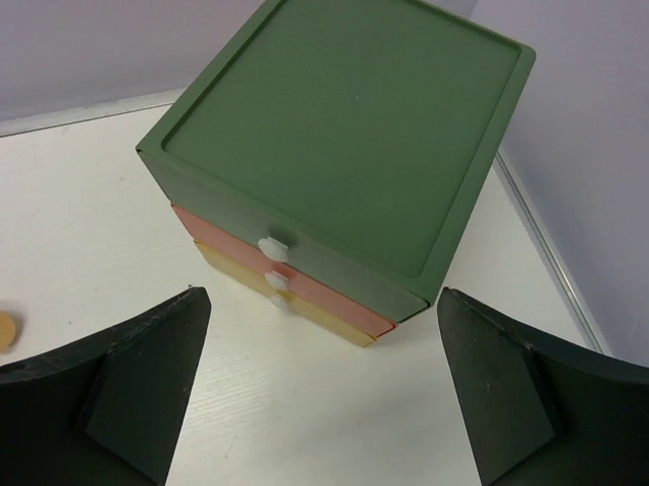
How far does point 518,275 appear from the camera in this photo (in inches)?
17.91

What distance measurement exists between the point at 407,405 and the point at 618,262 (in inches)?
11.11

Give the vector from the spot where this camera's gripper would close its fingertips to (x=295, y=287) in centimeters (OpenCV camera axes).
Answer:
(-2.0, 1.6, 17.1)

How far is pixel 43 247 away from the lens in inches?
16.50

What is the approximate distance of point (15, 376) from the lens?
0.222 feet

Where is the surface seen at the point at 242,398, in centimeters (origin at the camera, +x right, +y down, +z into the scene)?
(-7.5, 15.0, 38.1)

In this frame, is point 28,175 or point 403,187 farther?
point 28,175

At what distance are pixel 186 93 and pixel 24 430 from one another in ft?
0.714

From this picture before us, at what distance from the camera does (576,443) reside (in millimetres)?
66

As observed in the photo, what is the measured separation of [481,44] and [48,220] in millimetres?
452

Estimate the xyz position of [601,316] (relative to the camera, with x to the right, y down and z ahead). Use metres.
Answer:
(0.325, 0.087, 0.457)

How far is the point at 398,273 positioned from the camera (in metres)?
0.210

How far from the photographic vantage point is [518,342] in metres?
0.089

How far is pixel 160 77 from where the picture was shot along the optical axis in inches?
19.68

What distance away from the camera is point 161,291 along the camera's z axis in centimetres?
41.2

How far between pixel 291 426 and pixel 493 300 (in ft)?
0.833

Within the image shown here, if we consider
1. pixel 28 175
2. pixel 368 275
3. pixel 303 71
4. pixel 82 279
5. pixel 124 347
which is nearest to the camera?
pixel 124 347

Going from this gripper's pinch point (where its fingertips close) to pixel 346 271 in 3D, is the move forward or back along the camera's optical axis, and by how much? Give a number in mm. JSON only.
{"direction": "forward", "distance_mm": 80}

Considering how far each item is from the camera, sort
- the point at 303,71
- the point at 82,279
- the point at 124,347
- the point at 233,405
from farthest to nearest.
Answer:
the point at 82,279 → the point at 233,405 → the point at 303,71 → the point at 124,347

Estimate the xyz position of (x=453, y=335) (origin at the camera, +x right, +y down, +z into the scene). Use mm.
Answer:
(43, 31, 130)

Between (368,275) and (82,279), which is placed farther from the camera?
(82,279)

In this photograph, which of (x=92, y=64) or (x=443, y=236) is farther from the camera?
(x=92, y=64)

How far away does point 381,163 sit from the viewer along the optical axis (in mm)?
234

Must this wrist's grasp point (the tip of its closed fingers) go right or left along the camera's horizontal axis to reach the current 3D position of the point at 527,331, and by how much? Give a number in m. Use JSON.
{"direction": "right", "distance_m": 0.051}

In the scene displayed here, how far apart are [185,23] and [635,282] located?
56.5cm

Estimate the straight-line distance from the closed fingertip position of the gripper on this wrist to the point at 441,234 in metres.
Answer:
0.099

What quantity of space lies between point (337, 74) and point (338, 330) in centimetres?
23.4
